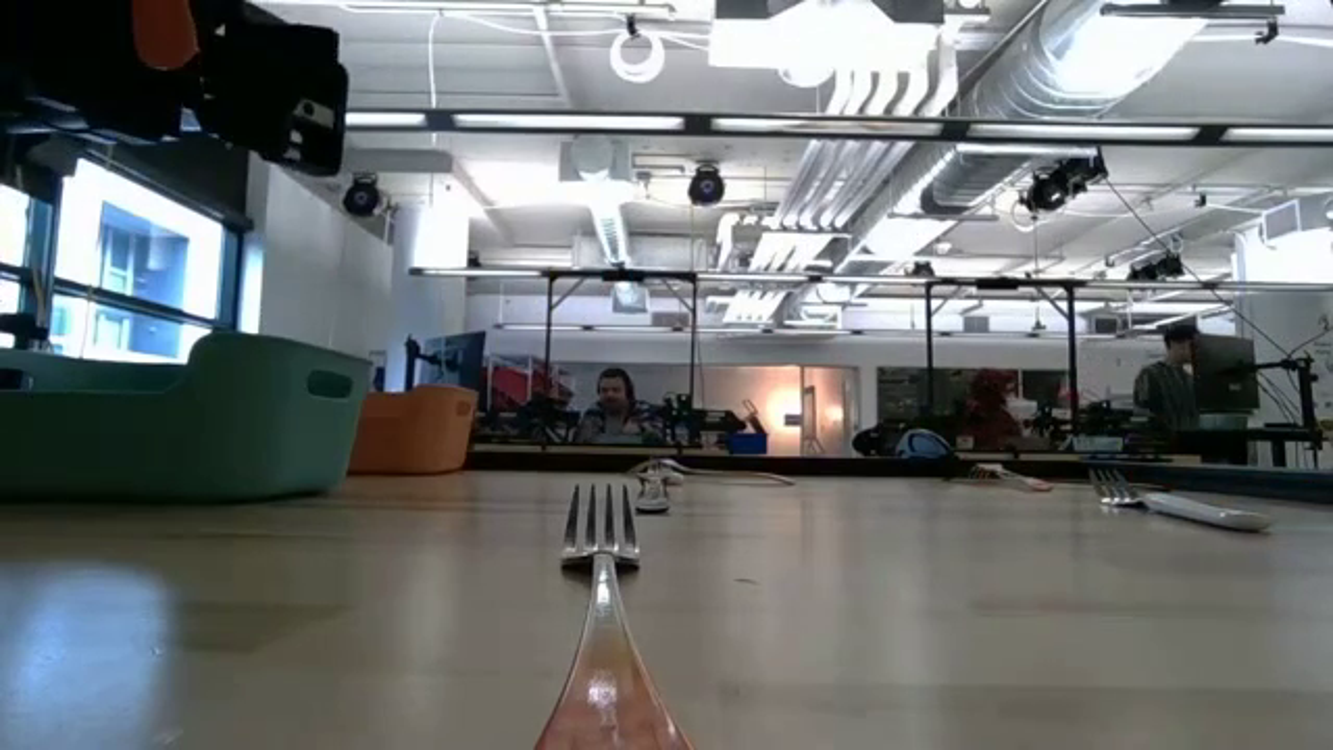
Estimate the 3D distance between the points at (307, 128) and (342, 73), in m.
0.032
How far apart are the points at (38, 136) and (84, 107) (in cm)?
15.0
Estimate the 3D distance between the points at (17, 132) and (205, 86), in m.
0.094
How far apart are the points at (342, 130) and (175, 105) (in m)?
0.072
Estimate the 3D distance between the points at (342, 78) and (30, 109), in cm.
12.0
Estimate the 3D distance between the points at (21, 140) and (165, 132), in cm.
15.3
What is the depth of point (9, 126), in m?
0.285
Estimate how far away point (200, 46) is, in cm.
28.1
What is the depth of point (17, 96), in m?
0.258
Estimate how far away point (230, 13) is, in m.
0.210
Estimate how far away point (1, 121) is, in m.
0.281
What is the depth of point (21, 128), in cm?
28.6
